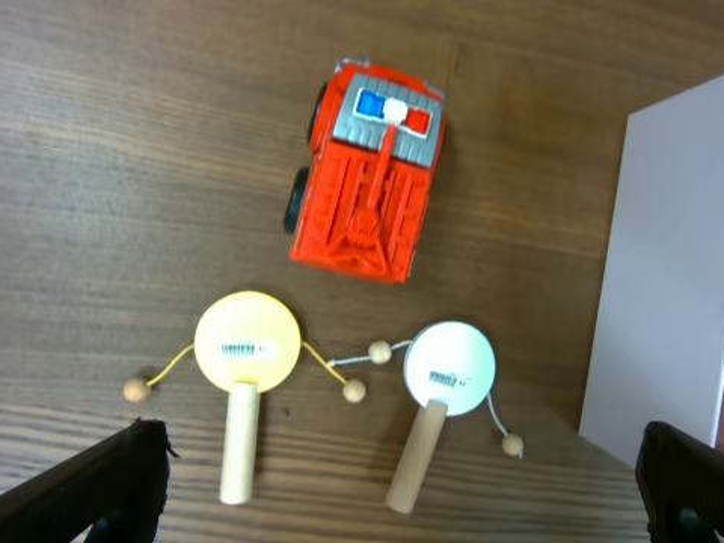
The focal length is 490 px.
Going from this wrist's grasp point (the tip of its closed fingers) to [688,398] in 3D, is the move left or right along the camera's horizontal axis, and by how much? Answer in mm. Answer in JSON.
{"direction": "right", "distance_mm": 136}

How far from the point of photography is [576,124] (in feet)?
0.892

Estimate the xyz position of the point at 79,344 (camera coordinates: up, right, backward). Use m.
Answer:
(-0.035, -0.134, -0.245)

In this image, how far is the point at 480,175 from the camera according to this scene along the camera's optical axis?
266mm

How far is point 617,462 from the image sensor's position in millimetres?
282

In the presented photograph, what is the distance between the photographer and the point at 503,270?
0.269 m

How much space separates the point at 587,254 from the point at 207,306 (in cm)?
21.1

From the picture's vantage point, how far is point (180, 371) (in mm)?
250

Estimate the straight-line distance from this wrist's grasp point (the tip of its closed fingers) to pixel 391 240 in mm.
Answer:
107

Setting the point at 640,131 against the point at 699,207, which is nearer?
the point at 699,207

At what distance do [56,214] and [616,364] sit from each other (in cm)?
29.1

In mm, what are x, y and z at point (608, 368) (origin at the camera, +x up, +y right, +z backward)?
(-54, 137, -260)

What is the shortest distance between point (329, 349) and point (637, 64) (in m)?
0.244

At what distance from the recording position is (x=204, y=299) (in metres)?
0.251

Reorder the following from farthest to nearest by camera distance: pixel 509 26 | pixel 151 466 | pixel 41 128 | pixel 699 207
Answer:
pixel 509 26 → pixel 41 128 → pixel 699 207 → pixel 151 466

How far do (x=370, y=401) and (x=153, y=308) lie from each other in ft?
0.390

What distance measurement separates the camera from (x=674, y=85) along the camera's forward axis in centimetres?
27.9

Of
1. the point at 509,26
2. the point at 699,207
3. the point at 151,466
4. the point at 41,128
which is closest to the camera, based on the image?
the point at 151,466

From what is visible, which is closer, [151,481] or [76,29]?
[151,481]

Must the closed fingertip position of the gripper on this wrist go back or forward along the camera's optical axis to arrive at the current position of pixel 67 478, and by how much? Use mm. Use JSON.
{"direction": "back", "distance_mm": 22}

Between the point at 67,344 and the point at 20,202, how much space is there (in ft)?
0.227

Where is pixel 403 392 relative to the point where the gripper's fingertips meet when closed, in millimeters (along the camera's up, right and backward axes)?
(-32, 15, -170)

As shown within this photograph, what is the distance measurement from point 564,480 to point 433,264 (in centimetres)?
15.1

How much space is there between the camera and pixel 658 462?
0.273 ft

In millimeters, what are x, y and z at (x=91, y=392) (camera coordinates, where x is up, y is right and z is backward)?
(-58, -129, -246)

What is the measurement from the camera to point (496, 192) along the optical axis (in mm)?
267

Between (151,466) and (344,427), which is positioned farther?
(344,427)
